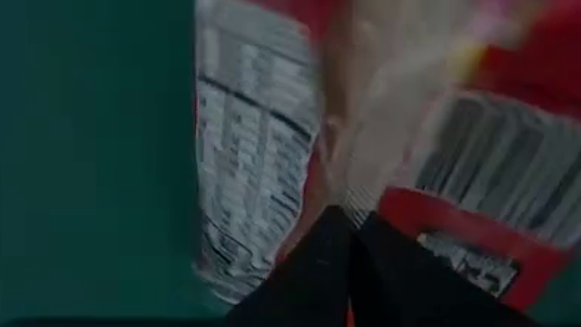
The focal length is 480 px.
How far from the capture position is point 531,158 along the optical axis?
0.117 m

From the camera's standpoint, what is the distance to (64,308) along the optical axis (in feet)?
0.537

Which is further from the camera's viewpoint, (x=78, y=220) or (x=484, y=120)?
(x=78, y=220)

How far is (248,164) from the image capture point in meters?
0.141

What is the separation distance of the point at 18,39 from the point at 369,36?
98 millimetres

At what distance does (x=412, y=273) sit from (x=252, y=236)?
8.6 cm

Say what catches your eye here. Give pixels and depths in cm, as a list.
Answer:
- printed label panel (456, 254): 13.3 cm

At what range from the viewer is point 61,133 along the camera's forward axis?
15.2cm

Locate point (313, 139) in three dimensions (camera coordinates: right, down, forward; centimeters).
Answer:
(0.6, -0.7, 13.0)

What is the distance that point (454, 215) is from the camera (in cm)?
12.8

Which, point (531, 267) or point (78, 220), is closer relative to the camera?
point (531, 267)

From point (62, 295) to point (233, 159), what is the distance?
76 millimetres

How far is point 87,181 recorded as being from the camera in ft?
0.525

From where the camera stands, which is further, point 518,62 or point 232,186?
point 232,186

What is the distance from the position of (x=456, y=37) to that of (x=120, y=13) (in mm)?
102

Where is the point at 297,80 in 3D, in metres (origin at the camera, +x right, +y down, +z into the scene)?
(0.002, -0.022, 0.125)

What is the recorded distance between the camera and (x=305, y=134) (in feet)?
0.427

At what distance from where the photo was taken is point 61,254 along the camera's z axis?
15.9 cm
